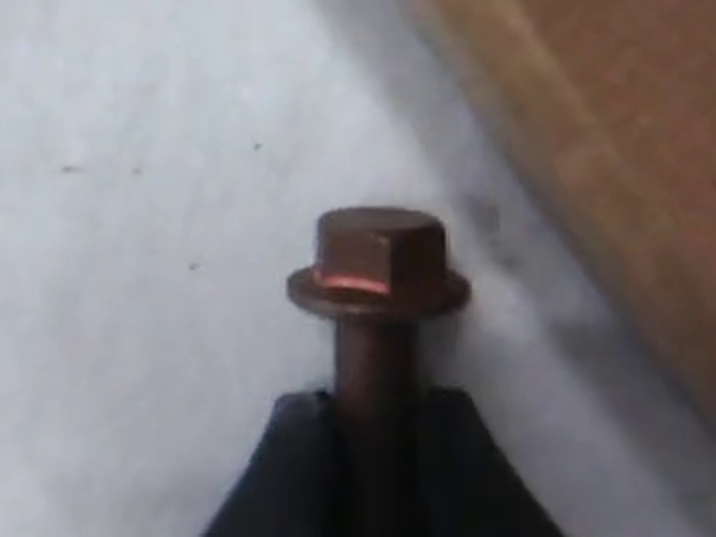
Give me the depth of the copper bolt @ (378, 267). [cm]
=> 9.9
What's the camera's distance to the spot at (426, 334) in cm?
=> 11.7
Depth of the spot at (81, 59) from the viewer in cm?
=> 11.1
From this vantage point, how far off is the spot at (666, 136) in cm?
=> 10.8
Compare the spot at (65, 497) with the spot at (370, 233): which one is closer to the camera?
=> spot at (370, 233)
how far away is the spot at (81, 59) from the copper bolt @ (378, 267)
[cm]
=> 4.3
Distance of the spot at (398, 382) from the lens in cm?
=> 10.4
